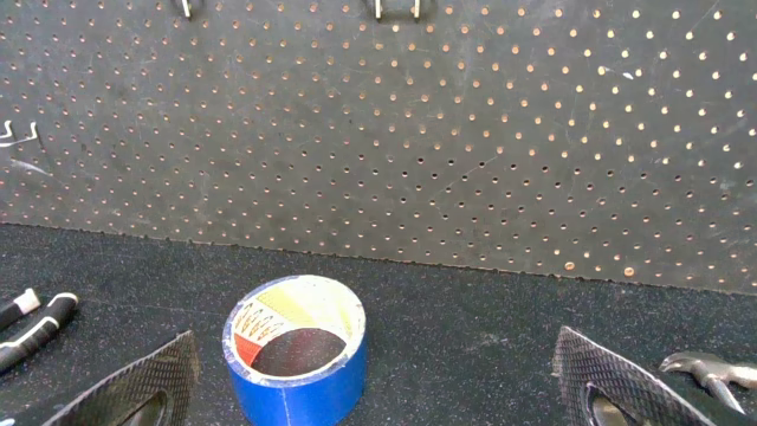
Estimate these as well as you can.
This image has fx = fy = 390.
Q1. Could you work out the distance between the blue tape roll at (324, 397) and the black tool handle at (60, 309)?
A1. approx. 237 millimeters

